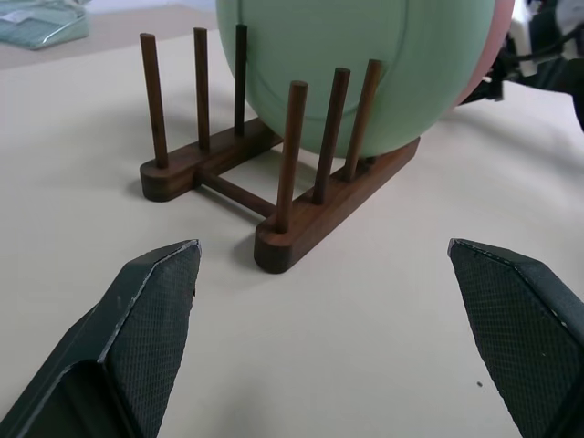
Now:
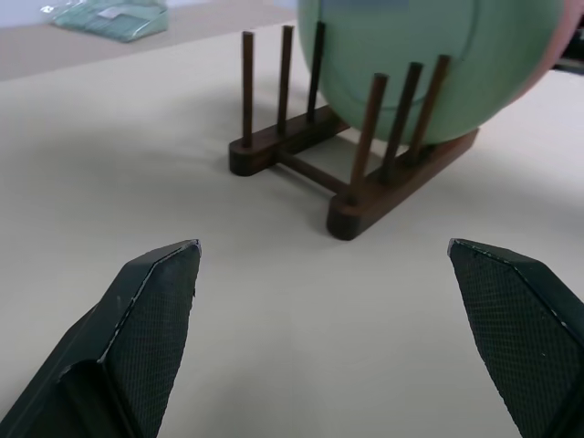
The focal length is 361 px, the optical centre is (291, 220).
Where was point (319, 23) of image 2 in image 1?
[240, 26]
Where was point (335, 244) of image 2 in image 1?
[264, 279]
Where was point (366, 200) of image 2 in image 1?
[298, 225]
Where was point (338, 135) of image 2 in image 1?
[274, 149]
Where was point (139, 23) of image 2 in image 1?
[51, 28]
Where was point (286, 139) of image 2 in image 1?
[209, 156]
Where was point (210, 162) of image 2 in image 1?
[122, 187]
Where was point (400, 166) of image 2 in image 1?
[337, 182]
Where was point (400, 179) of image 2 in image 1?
[337, 198]
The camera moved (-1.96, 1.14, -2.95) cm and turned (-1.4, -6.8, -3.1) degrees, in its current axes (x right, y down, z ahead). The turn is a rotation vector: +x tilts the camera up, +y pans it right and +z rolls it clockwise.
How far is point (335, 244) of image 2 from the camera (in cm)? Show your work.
In image 1: (264, 279)
Lens distortion: small
Without the rotation = (264, 279) rotated by (1.4, 6.8, 3.1) degrees = (304, 269)
Disparity in x = 304 - 335 = -31 px
Pixels from centre = 304 - 291 = 13 px
Depth = (focal length · move right - pixels from centre · move ahead) / disparity = (361 · (-1.96) - 13 · (-2.95)) / (-31) = (-707.56 - (-38.35)) / (-31) = -669.21 / (-31) = 21.6 cm
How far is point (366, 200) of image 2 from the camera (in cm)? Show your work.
In image 1: (298, 225)
Lens distortion: small
Without the rotation = (298, 225) rotated by (1.4, 6.8, 3.1) degrees = (341, 218)
Disparity in x = 341 - 366 = -25 px
Pixels from centre = 341 - 291 = 50 px
Depth = (focal length · move right - pixels from centre · move ahead) / disparity = (361 · (-1.96) - 50 · (-2.95)) / (-25) = (-707.56 - (-147.5)) / (-25) = -560.06 / (-25) = 22.4 cm
